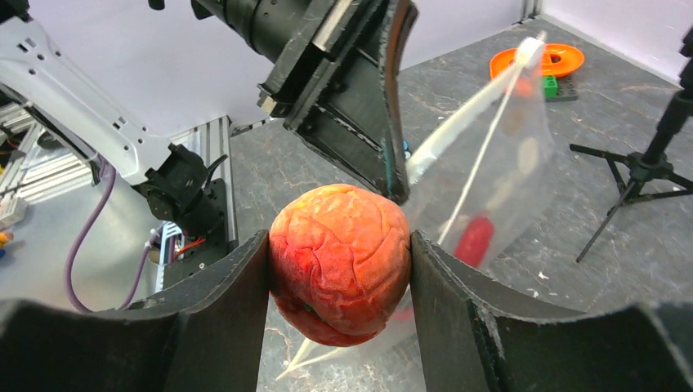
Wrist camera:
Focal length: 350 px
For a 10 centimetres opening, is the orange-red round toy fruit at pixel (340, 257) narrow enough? Yes.
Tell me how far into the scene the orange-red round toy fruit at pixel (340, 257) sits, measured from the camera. 11.7 centimetres.
